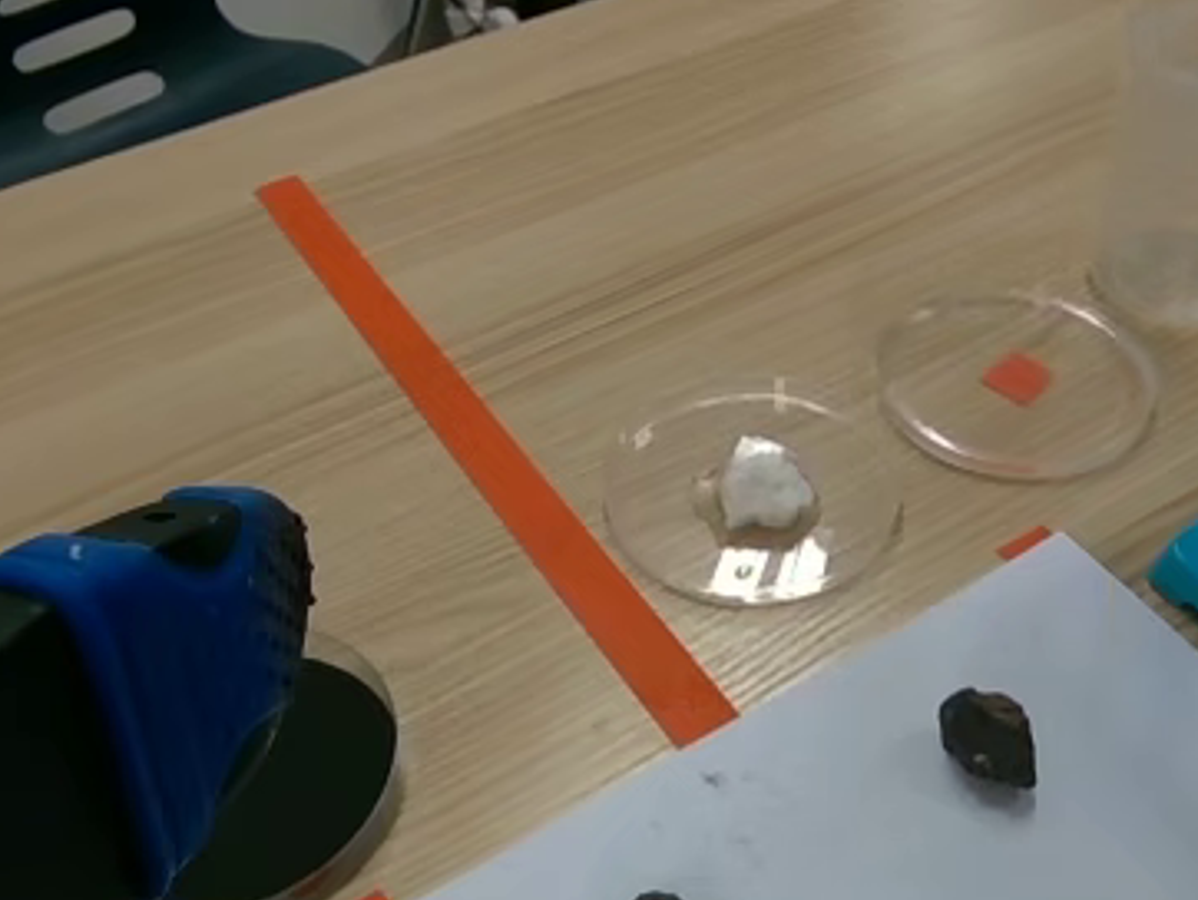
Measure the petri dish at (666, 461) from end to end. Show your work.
True size ≈ 8.9 cm
Opposite edges: (611, 532), (884, 464)
Size in pixels = √((884 − 611)² + (532 − 464)²) = 281 px
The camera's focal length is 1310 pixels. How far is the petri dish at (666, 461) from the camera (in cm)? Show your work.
Depth = focal length × true size / size in pixels = 1310 × 8.9 / 281 = 41.5 cm
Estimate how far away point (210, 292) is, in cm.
48.0
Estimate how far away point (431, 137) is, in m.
0.552
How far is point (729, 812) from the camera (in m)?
0.331
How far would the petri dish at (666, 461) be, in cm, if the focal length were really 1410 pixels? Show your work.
Depth = focal length × true size / size in pixels = 1410 × 8.9 / 281 = 44.7 cm
